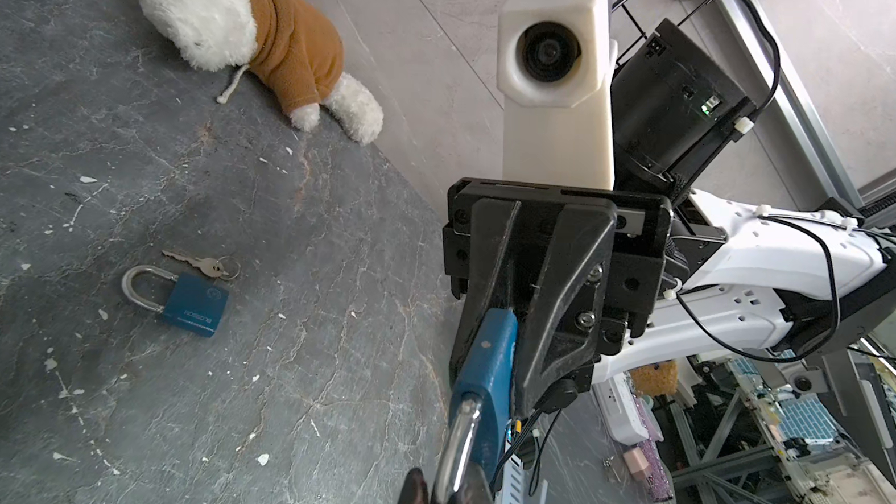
Held up as a printed transparency and seen from its printed side, which side of the loose key seen at <199, 263> would the blue rectangular padlock seen at <486, 359> be on, left or right?
right
Dragging both straight at the camera, does the loose key seen at <199, 263> reach it after the blue rectangular padlock seen at <486, 359>?
yes
A helper must lay a rope straight from the camera to one object. Which requires the shortest rope, the blue rectangular padlock seen at <486, 359> or the loose key seen at <199, 263>?
the blue rectangular padlock
